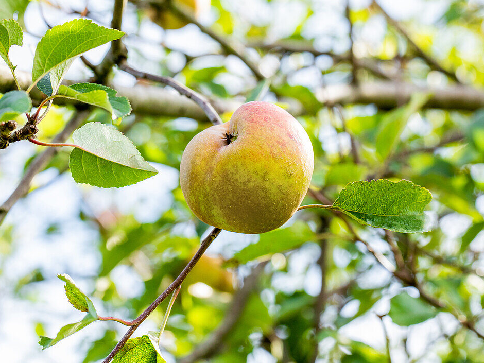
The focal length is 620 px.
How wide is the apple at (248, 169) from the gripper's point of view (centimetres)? 6.9 cm
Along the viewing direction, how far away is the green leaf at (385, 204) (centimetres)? 33.4 cm
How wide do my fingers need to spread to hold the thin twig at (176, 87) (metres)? 0.005 m
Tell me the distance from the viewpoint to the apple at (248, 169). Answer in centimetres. 30.4 cm
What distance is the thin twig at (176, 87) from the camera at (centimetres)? 37.4 cm
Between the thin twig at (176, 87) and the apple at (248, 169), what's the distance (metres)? 0.095 m
